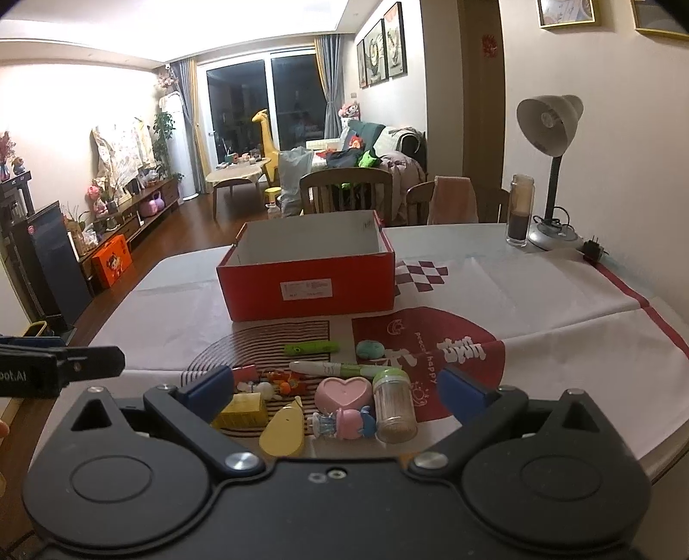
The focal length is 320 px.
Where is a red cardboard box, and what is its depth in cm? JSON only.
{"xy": [331, 263], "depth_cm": 47.4}
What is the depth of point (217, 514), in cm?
4.1
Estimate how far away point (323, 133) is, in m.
4.530
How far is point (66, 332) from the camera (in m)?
1.702
